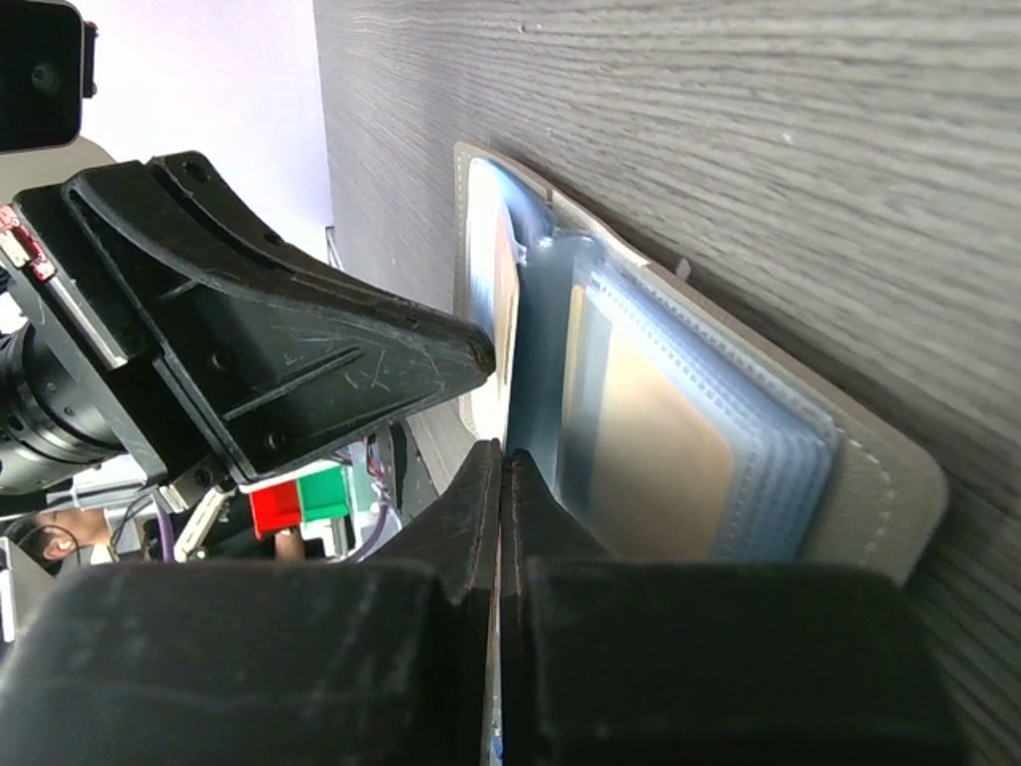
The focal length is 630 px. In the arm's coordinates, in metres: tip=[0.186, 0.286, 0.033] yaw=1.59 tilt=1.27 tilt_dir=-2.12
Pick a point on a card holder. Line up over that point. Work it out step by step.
Card holder: at (870, 490)
Spot straight below the gripper: (585, 445)
Offset right in the picture: about 0.082 m
Offset up in the picture: about 0.030 m (as if seen from straight overhead; perspective puts the point's pixel below the landing spot)
Picture right, in the arm's axes = (cos(yaw), sin(yaw)) = (cos(1.59), sin(1.59)) = (-0.019, 1.000)
Picture up, in the arm's axes = (-sin(yaw), cos(yaw)) = (-1.000, -0.019)
Move = offset right * picture right + offset up * picture up = 0.082 * (-0.019, 1.000) + 0.030 * (-1.000, -0.019) = (-0.032, 0.081) m
New position = tip + move = (0.186, 0.286) + (-0.032, 0.081) = (0.154, 0.367) m
Distance to move = sqrt((-0.032)^2 + 0.081^2) = 0.087 m
Lined up before the move (within 0.02 m)? 0.087 >= 0.02, so no
